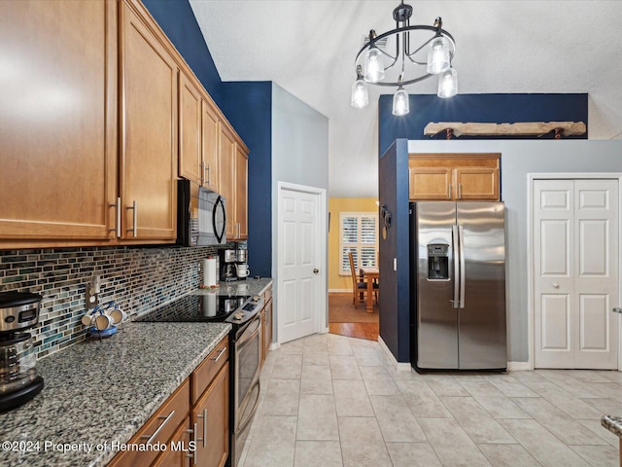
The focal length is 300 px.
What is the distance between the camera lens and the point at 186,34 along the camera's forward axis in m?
2.68

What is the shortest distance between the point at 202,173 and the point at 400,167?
2019mm

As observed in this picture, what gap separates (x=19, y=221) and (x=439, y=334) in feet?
10.6

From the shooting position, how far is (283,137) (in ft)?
12.9

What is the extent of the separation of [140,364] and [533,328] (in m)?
3.60

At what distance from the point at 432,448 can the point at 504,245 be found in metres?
2.08

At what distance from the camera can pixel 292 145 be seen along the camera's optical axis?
13.3 ft

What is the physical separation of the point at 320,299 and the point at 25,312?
3.68 m

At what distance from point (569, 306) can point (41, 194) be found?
4.18 meters

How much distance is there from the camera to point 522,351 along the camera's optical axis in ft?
10.2

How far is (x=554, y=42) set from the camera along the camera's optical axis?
10.1 ft

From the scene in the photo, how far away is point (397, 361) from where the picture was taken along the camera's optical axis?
3121mm

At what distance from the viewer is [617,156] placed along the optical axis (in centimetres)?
303

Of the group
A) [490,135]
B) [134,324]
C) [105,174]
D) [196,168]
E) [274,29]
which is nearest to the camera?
[105,174]

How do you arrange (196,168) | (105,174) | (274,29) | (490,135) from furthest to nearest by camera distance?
(490,135) > (274,29) > (196,168) > (105,174)

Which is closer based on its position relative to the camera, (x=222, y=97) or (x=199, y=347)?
(x=199, y=347)

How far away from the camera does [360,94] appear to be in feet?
7.76

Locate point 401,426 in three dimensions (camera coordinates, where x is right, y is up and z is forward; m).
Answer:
(0.67, -1.42, 2.18)

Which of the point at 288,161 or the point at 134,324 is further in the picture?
the point at 288,161

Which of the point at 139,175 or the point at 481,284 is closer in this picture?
the point at 139,175

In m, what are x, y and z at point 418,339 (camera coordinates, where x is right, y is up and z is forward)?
(1.09, -1.07, 3.03)

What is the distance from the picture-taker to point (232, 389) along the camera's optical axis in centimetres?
172

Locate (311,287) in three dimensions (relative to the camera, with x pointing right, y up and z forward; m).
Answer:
(0.01, -0.78, 4.28)
